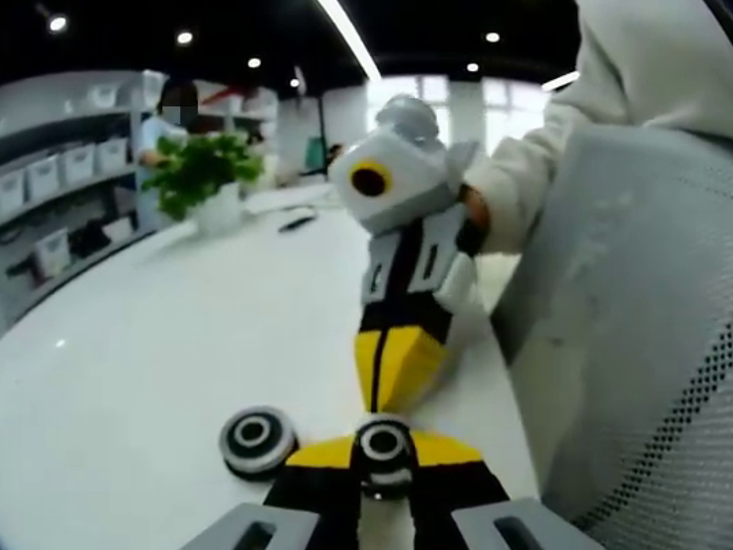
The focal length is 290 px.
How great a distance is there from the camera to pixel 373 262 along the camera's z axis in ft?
0.684

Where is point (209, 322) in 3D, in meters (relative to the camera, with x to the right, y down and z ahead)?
(-0.164, 0.046, 0.269)

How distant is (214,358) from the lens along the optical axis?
0.213 m

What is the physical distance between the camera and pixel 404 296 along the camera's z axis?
164mm

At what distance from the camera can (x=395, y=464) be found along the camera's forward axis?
102 millimetres

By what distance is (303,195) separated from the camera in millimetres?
1226

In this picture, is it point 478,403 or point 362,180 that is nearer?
point 478,403

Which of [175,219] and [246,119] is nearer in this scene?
[175,219]

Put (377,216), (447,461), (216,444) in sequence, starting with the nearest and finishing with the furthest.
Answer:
(447,461) → (216,444) → (377,216)

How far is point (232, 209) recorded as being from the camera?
2.421 ft

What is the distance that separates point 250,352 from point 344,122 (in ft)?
16.940

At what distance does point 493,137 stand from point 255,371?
5.125m

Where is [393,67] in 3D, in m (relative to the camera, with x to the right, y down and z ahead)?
(0.421, -3.646, 4.128)

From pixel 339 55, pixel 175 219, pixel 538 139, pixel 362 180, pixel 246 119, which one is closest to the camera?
pixel 362 180

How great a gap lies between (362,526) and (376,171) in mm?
189

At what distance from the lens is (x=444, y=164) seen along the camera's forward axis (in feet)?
0.557

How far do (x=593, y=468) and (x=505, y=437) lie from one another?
0.055 meters

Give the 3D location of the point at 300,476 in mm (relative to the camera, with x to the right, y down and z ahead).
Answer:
(-22, 64, 76)

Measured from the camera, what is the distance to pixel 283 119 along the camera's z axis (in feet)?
14.547

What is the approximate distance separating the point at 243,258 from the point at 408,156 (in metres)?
0.380

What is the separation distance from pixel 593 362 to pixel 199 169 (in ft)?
2.625

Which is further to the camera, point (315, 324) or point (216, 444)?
point (315, 324)

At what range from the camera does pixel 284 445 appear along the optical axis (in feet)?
0.383
